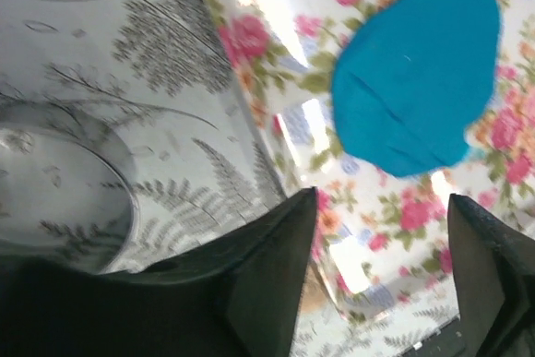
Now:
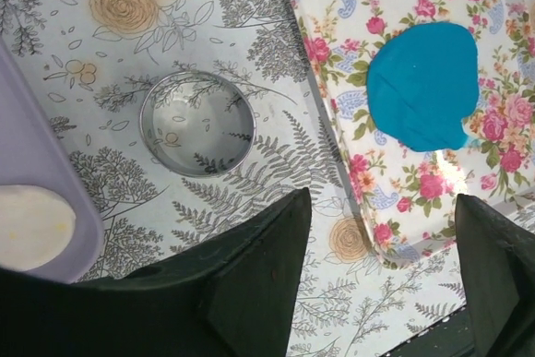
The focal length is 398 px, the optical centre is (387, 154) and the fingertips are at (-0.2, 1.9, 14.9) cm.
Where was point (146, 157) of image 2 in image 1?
out of view
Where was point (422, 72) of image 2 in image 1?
[419, 66]
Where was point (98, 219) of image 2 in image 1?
out of view
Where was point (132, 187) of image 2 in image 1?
out of view
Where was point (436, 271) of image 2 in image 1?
[413, 303]
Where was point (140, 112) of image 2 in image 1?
out of view
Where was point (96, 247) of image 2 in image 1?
out of view
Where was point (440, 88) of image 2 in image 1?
[442, 87]
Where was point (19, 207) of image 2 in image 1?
out of view
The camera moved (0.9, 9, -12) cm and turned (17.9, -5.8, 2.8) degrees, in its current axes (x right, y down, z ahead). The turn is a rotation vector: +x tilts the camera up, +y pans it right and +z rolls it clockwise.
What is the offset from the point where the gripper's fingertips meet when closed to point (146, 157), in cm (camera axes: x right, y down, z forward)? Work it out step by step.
Match in image 1: out of view, so can't triangulate
Depth by eye: about 27.6 cm
Right of the camera: about -16.9 cm
Down from the camera: about 0.2 cm
Offset = (right, down, depth) - fingertips = (-16.9, 0.2, 27.6) - (-0.2, 1.9, 14.9) = (-16.7, -1.7, 12.7) cm
Between the fingers? no
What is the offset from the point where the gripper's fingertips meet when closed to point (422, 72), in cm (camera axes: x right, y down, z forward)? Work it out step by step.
Match in image 1: (419, 66)
Lens distortion: small
Without the rotation = (419, 66) rotated by (-17.9, 5.8, -2.8) degrees = (458, 189)
Parallax in y = 189 - 72 = 117 px
Pixels from centre = 189 - 154 = 35 px
Depth = (focal length * move down - pixels from centre * move ahead) / parallax = (398 * 9 - 35 * (-12)) / 117 = (3582 - (-420)) / 117 = 4002 / 117 = 34.2 cm
Right of the camera = (x - centre x) * depth / focal length = (422 - 387) * 34.2 / 398 = 3.0 cm
Down from the camera = (y - centre y) * depth / focal length = (72 - 154) * 34.2 / 398 = -7.0 cm
Offset = (right, down, depth) - fingertips = (3.0, -7.0, 34.2) - (-0.2, 1.9, 14.9) = (3.2, -8.9, 19.3) cm
Between the fingers? no
